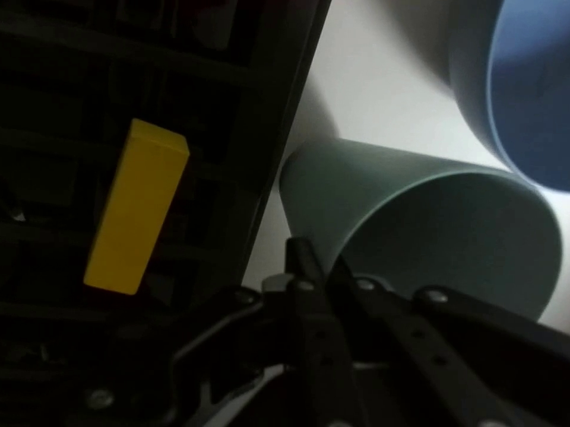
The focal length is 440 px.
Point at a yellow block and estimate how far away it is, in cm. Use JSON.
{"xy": [138, 208], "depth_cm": 19.7}
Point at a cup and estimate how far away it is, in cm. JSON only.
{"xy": [420, 222], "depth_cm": 21.2}
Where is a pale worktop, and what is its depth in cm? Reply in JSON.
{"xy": [369, 73], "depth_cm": 25.4}
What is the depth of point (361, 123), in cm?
26.8
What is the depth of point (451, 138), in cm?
28.3
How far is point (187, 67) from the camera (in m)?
0.20
